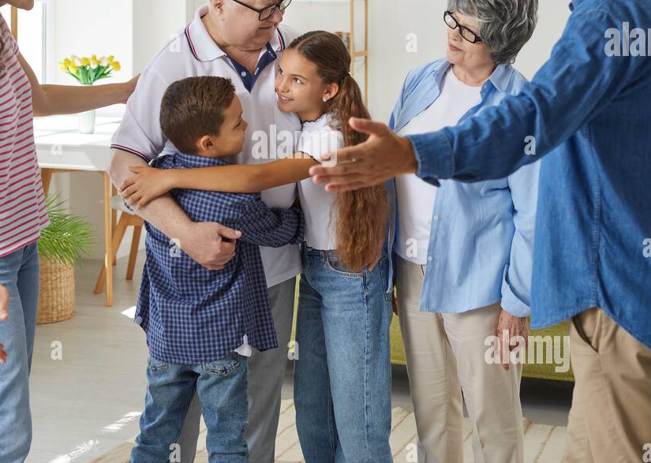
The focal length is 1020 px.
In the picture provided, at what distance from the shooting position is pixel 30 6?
188 cm

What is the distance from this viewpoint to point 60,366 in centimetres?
400

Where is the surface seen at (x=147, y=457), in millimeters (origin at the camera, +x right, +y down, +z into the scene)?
(-373, 475, 2157)

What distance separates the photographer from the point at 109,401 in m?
3.59

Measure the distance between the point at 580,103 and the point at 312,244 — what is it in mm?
774

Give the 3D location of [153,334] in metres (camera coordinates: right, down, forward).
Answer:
(-0.35, 0.21, 2.09)

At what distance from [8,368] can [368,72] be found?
17.1ft

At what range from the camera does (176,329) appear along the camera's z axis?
2025mm

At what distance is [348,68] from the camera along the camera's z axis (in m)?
2.00

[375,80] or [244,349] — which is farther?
[375,80]

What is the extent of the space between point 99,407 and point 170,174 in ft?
5.87

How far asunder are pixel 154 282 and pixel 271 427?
1.35ft

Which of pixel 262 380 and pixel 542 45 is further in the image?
pixel 542 45

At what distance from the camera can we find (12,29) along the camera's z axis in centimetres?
418

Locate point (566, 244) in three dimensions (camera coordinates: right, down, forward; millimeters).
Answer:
(369, 20, 1574)

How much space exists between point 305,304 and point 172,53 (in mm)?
592

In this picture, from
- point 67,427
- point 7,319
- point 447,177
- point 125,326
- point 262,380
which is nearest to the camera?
point 447,177

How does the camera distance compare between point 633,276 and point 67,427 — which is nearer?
point 633,276

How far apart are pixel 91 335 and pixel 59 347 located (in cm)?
23

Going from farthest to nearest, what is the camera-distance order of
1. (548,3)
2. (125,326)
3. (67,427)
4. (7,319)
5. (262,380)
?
1. (548,3)
2. (125,326)
3. (67,427)
4. (262,380)
5. (7,319)

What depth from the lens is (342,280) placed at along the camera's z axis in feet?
6.70

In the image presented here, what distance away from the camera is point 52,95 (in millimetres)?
2319

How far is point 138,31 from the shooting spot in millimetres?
6174
